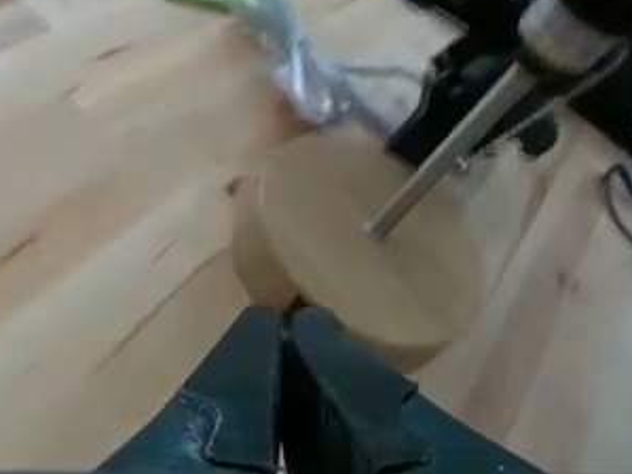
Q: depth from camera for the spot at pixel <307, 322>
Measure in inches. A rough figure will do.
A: approx. 4 in
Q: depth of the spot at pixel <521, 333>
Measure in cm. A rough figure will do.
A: approx. 44 cm
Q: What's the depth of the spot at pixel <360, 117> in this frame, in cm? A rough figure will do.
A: approx. 49 cm
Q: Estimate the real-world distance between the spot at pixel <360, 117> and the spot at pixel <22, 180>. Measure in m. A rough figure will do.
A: approx. 0.25 m
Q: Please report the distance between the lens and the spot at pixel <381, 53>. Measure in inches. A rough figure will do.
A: approx. 22 in
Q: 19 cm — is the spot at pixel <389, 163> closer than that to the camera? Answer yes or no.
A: no
